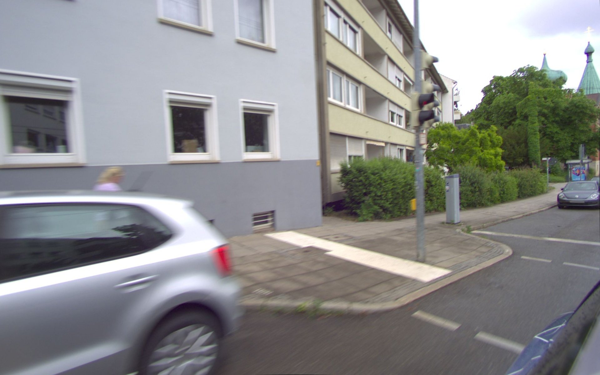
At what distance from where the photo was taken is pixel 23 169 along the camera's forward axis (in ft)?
16.7

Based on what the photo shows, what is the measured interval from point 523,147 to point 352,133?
3774cm

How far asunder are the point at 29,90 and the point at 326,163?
29.7 ft

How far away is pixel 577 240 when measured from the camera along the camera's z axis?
8.07 metres

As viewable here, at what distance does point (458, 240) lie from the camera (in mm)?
7704

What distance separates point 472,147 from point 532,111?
23693mm

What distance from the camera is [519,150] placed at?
132ft

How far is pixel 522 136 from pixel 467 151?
2353 centimetres

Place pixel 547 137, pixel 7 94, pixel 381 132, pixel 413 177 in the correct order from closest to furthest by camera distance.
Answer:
pixel 7 94 → pixel 413 177 → pixel 381 132 → pixel 547 137

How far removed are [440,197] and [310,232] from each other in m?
8.58

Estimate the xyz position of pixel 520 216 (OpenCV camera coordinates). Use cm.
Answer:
(985, 137, 1359)

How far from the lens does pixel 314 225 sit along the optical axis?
30.6 ft

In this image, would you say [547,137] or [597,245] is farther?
[547,137]

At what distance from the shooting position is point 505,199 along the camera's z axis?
19732 millimetres

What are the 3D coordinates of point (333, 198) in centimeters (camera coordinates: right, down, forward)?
(155, 56, 1265)

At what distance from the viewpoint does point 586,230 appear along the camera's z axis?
964cm

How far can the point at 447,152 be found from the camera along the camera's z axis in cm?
2447

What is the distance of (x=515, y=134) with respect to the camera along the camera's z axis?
136 feet

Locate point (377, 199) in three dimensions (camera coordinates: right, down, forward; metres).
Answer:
(2.90, 0.55, 11.05)

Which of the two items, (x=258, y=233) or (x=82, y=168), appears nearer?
(x=82, y=168)

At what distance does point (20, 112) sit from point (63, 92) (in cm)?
488

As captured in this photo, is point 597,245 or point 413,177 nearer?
point 597,245

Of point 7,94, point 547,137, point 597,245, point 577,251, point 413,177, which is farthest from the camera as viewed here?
point 547,137
